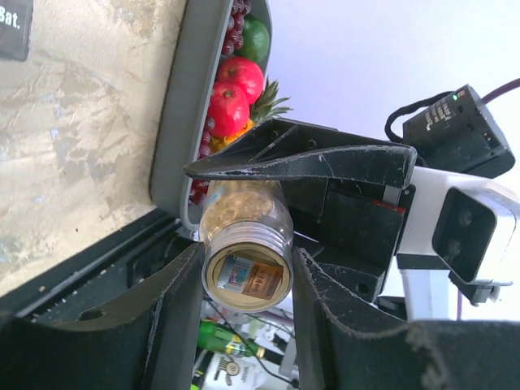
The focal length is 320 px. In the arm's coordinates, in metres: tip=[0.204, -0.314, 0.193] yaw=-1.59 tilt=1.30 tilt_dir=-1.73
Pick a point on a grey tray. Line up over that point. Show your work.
Grey tray: pixel (203, 32)
Where the gripper would land: (210, 240)
Offset right in the picture ≈ 0.272 m (measured in the arm's xy plane; from this camera angle, the point appears left of the landing spot)
Offset up in the picture ≈ -0.058 m (measured in the arm's xy plane; from this camera angle, the point appears above the landing spot)
Picture right, in the arm's axes = (cos(yaw), sin(yaw)) = (cos(-1.59), sin(-1.59)) = (-0.019, -1.000)
Picture up, in the arm's axes = (-sin(yaw), cos(yaw)) = (1.000, -0.019)
Move = offset right × picture right + offset up × picture up = 0.272 × (-0.019, -1.000) + (-0.058) × (1.000, -0.019) = (-0.063, -0.271) m
Target = tip + move = (0.204, -0.314) + (-0.063, -0.271) = (0.141, -0.585) m
Length of the move = √((-0.063)² + (-0.271)²) = 0.278 m
Already lined up (within 0.02 m)? 0.278 ≥ 0.02, so no
